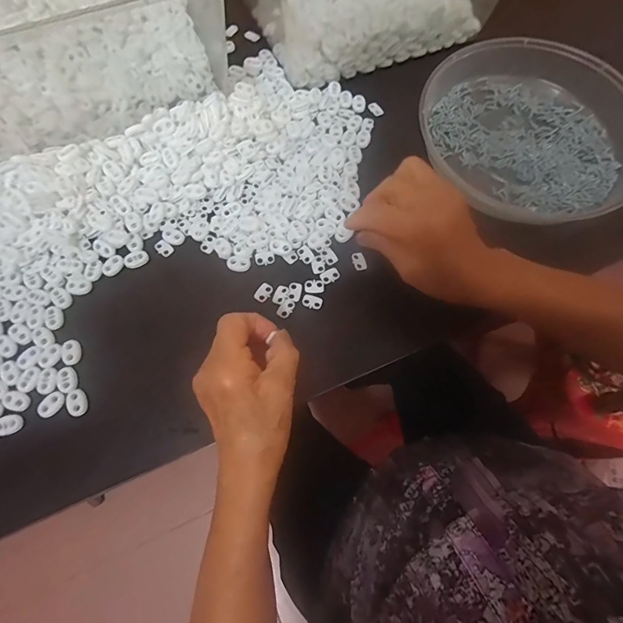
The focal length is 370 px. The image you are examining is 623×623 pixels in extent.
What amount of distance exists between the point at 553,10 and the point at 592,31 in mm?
84

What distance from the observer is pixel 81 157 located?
0.363m

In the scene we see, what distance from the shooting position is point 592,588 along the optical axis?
214 mm

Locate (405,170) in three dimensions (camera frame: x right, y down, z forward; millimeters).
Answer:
(73, -109, 288)

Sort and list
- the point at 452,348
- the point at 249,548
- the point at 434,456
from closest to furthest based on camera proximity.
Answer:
1. the point at 249,548
2. the point at 434,456
3. the point at 452,348

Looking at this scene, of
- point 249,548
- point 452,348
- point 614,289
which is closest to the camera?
point 249,548

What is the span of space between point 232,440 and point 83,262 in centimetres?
23.8

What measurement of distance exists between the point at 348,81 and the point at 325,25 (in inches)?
2.45

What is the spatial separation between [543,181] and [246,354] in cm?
36.3

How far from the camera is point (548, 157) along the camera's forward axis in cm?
39.9

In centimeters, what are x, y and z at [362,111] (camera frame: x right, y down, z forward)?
(5.9, -22.9, 42.5)

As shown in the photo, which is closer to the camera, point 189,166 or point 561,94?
point 189,166

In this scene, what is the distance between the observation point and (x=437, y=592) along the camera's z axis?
25.0 cm

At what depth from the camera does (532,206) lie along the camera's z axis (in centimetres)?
38.3

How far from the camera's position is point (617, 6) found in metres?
0.629

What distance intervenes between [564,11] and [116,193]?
869 mm

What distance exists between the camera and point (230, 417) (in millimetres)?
242

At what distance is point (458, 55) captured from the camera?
1.351 ft

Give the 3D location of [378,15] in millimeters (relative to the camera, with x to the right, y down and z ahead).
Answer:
(72, -318, 398)

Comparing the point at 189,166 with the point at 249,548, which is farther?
the point at 189,166

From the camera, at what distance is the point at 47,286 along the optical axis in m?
0.347

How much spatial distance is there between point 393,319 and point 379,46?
0.369 m

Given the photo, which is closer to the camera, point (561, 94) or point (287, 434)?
point (287, 434)
